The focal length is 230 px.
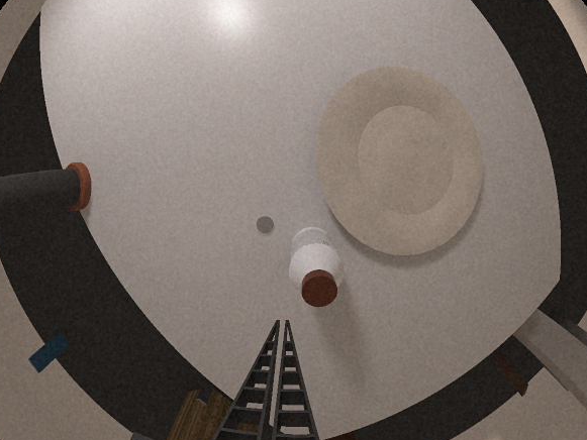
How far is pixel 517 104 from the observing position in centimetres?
24.1

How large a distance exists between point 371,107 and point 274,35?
0.169 m

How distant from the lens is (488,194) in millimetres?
279

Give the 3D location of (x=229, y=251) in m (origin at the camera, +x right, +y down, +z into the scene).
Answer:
(-0.089, 0.044, 0.307)

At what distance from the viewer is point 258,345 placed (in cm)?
33.9

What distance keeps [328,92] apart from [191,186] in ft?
0.728

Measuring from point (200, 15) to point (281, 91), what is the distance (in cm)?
20.5

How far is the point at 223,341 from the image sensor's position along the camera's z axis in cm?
34.0

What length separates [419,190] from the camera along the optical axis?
0.279m

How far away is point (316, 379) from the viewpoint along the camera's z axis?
0.354 meters

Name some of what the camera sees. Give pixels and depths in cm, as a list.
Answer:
- bottle (315,266): 19.6 cm
- coin (265,224): 29.6 cm
- plate (398,160): 27.3 cm

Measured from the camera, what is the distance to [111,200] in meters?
0.297

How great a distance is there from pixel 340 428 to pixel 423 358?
29.4 centimetres

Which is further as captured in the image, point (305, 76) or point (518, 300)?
point (518, 300)

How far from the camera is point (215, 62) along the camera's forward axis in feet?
0.835

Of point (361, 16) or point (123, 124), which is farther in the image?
point (123, 124)

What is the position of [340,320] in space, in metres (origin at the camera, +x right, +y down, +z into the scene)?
(0.074, 0.155, 0.325)
